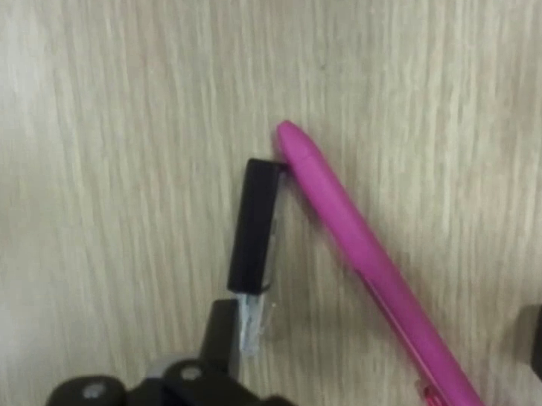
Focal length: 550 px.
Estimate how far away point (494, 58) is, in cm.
14.8
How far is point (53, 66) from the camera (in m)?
0.17
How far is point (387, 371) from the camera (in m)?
0.17
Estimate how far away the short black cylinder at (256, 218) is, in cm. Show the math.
Real size ≈ 3.8 cm
Endpoints: (245, 293), (266, 159)
Apparent size = sqrt((266 - 245)^2 + (293 - 159)^2) = 136 px
Depth = focal length * real size / apparent size = 550 * 3.8 / 136 = 15.4 cm
